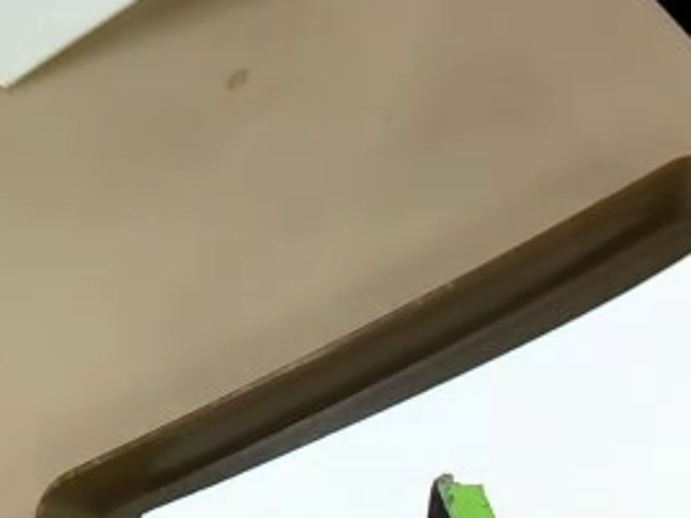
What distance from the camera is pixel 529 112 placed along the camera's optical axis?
0.51m

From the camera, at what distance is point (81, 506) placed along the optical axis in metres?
0.43

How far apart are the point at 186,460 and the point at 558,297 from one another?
0.646 feet

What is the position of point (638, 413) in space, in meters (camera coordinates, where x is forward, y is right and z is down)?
(0.418, 0.138, 0.071)

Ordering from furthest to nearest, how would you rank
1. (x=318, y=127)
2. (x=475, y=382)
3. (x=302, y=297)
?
(x=318, y=127)
(x=302, y=297)
(x=475, y=382)

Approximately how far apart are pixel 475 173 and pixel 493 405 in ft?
0.42

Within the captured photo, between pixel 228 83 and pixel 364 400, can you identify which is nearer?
pixel 364 400

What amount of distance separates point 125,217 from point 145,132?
0.06 meters

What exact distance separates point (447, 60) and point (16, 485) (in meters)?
0.34

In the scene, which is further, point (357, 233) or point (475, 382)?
point (357, 233)

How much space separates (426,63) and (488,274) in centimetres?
15.3

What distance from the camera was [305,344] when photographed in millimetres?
473

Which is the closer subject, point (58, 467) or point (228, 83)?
point (58, 467)

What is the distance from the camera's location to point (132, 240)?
1.703 feet

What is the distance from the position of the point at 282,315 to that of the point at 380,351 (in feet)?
0.21

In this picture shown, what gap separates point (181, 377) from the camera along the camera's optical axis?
0.48 metres

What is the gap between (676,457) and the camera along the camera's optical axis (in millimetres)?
405

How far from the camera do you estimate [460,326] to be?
1.471 ft

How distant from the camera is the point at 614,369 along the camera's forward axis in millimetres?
429

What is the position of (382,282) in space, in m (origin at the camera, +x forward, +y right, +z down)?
(0.479, 0.020, 0.012)

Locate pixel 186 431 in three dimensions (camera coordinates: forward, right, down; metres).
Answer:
(0.434, -0.074, 0.083)

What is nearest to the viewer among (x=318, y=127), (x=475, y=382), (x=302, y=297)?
(x=475, y=382)

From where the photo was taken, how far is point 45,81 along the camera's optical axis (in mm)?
590
